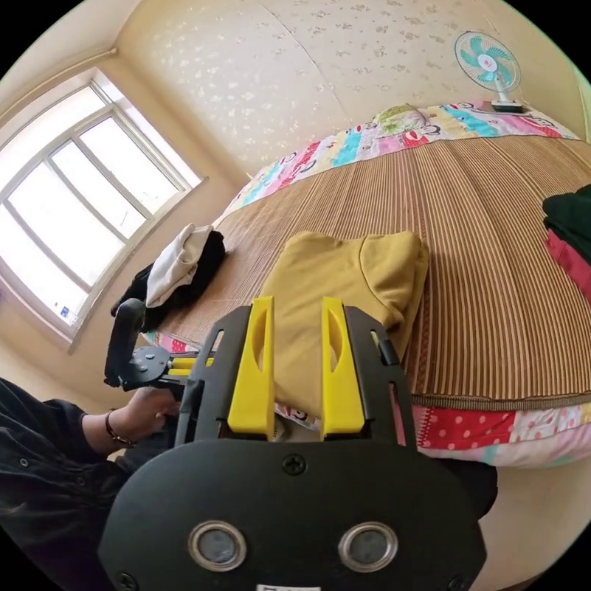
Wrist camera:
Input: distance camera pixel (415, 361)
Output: Roughly 25.1 cm from the viewpoint.
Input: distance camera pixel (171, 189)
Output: Roughly 183.5 cm from the viewpoint.
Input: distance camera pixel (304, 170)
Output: Roughly 112.6 cm from the viewpoint.
